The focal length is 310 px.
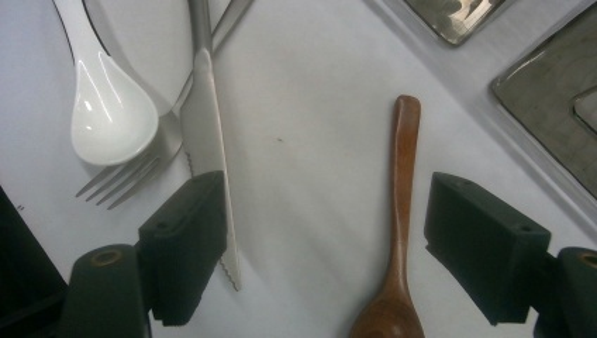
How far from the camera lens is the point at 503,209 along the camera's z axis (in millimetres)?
74

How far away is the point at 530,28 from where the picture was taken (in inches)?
8.81

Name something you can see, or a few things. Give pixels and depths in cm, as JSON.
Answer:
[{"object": "fork", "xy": [133, 175], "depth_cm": 15.6}, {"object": "white ceramic spoon", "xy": [111, 106], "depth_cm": 15.9}, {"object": "table knife", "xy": [209, 127], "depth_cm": 15.9}, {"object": "wooden spoon", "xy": [403, 183], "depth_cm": 17.4}]

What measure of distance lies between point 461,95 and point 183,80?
177 millimetres

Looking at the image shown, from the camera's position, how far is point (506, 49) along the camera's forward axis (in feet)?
0.71

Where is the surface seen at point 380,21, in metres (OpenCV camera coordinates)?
(0.057, -0.101, 0.209)

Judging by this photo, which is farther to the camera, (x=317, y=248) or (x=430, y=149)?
(x=430, y=149)

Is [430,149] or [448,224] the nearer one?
[448,224]

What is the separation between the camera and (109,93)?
0.16 metres

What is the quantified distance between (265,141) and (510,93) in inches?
6.18

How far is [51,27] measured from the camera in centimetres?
18.0

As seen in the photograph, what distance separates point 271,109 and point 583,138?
180 mm

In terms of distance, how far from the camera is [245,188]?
170 millimetres

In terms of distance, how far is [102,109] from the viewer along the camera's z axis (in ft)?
0.52

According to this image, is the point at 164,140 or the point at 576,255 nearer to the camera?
the point at 576,255

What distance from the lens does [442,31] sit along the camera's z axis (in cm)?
20.8

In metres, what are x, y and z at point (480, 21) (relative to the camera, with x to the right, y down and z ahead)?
(0.131, -0.106, 0.218)

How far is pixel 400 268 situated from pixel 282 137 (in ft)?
0.32
